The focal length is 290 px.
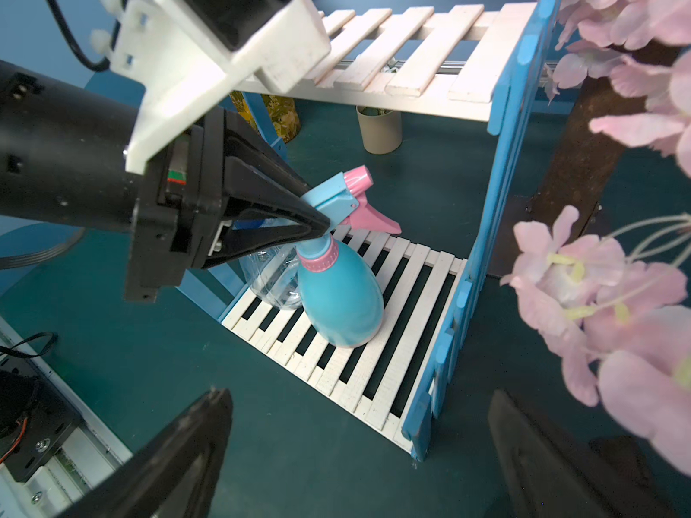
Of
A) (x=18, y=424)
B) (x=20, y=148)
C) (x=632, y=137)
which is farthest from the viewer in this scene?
(x=18, y=424)

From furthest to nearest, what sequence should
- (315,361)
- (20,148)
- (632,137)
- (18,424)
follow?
1. (18,424)
2. (315,361)
3. (20,148)
4. (632,137)

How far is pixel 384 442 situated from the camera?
29.7cm

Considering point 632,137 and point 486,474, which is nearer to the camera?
point 632,137

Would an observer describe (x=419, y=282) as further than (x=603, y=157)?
Yes

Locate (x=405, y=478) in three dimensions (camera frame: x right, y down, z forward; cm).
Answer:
(5.8, 19.3, 27.8)

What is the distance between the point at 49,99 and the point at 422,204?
44.0 centimetres

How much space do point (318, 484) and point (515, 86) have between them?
336mm

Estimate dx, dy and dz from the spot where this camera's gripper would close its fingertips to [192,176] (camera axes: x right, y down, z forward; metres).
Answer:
(-0.070, -0.082, 0.031)

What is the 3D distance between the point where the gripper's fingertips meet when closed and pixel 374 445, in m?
0.240

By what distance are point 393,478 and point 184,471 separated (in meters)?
0.262

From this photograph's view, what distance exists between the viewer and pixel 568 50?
0.195m

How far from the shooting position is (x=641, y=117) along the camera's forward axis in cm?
8.9

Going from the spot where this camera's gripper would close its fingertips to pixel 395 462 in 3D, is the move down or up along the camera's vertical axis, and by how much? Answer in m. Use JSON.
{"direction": "down", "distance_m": 0.136}

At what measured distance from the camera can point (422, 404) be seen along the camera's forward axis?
0.190m

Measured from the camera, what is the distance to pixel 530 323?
0.320 feet

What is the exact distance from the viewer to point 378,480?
28.1 cm

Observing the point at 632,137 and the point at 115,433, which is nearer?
the point at 632,137

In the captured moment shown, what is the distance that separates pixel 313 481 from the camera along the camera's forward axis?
11.46 inches

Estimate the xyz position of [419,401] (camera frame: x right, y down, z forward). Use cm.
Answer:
(4.9, 8.6, 19.1)

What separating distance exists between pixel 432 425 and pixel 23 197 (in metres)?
0.337

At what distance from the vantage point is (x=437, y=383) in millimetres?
221

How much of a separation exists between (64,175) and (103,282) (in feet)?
1.672

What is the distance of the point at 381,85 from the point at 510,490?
6.58 inches

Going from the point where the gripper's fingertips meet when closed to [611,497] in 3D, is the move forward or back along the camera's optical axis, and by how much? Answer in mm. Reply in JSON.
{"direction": "back", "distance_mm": 41}

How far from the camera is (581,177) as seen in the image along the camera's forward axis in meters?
0.282

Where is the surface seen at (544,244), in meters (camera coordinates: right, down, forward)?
(0.075, -0.005, 0.107)
